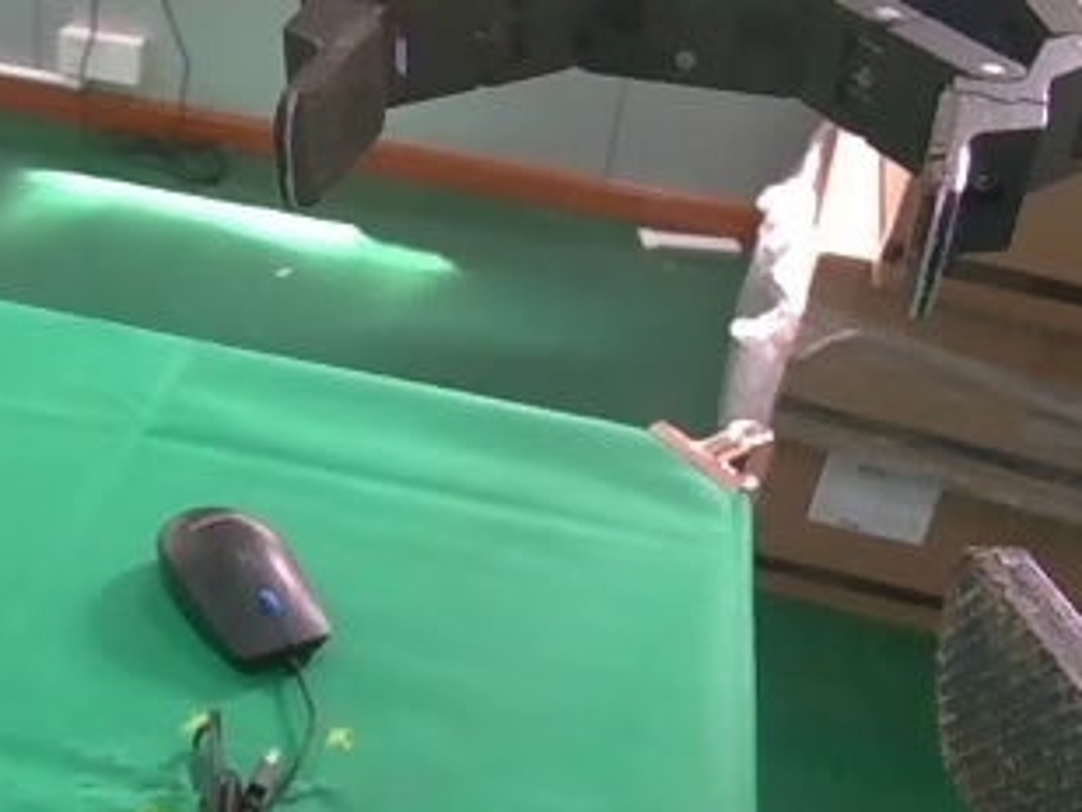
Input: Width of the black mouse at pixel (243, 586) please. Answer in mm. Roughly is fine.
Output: 60
